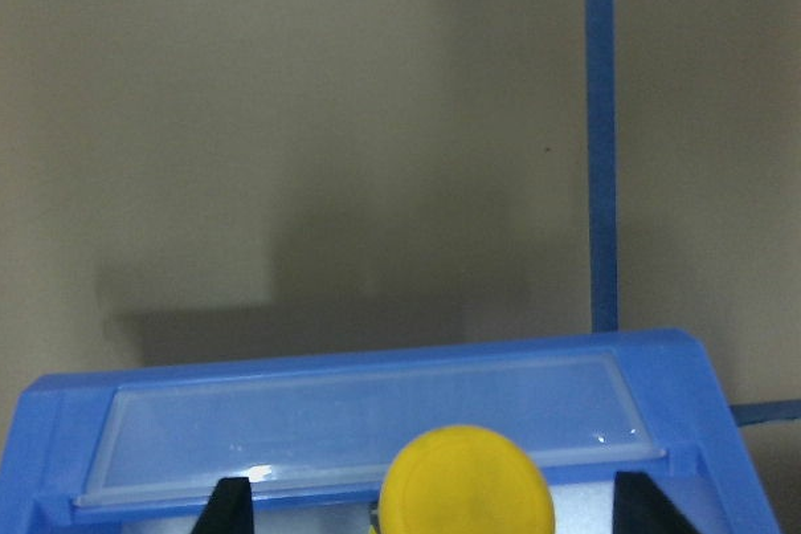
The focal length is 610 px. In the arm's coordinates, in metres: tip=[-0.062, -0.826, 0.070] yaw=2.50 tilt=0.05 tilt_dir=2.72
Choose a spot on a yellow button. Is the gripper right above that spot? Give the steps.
Yellow button: at (466, 508)
Spot straight below the gripper: (428, 492)
Offset right in the picture ≈ 0.005 m
Offset up in the picture ≈ 0.010 m (as if seen from straight overhead; perspective puts the point's pixel below the landing spot)
Picture right, in the arm's axes = (cos(yaw), sin(yaw)) = (cos(2.50), sin(2.50)) = (-0.801, 0.598)
Picture up, in the arm's axes = (-sin(yaw), cos(yaw)) = (-0.598, -0.801)
Move = offset right × picture right + offset up × picture up = 0.005 × (-0.801, 0.598) + 0.010 × (-0.598, -0.801) = (-0.010, -0.005) m
New position = tip + move = (-0.062, -0.826) + (-0.010, -0.005) = (-0.072, -0.831) m
Distance to move = √((-0.010)² + (-0.005)²) = 0.011 m
Lined up (within 0.02 m)? 0.011 < 0.02, so yes
